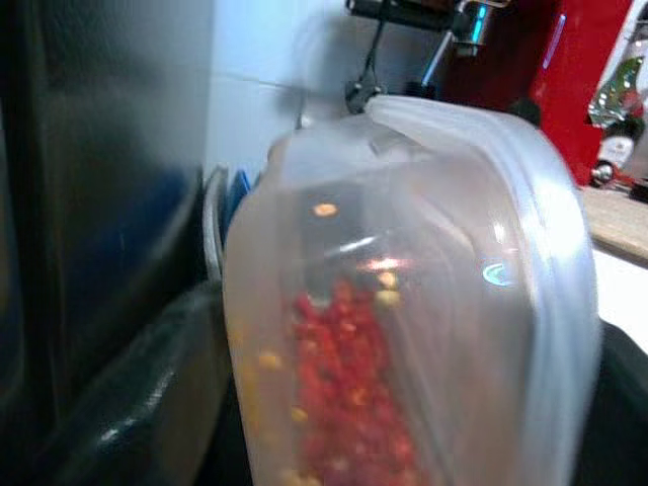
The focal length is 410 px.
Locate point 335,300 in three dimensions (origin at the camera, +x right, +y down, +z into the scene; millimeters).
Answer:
(2, 12, 82)

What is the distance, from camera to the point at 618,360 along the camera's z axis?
0.063 m

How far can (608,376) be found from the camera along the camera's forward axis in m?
0.063

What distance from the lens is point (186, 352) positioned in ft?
0.243

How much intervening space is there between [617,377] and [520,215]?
0.029 meters

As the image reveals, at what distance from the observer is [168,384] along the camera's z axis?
6.7cm

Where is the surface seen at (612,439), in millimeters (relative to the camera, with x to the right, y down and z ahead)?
(44, 30, 63)

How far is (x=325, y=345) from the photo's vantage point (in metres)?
0.080

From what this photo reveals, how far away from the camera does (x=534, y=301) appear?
65 millimetres

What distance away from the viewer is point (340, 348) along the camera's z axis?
79mm

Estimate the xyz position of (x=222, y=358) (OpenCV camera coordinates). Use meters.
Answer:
(-0.023, 0.025, 0.090)

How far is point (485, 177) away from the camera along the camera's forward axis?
6.9 centimetres

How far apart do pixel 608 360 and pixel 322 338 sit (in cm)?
4.7

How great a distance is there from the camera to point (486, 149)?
0.259 ft
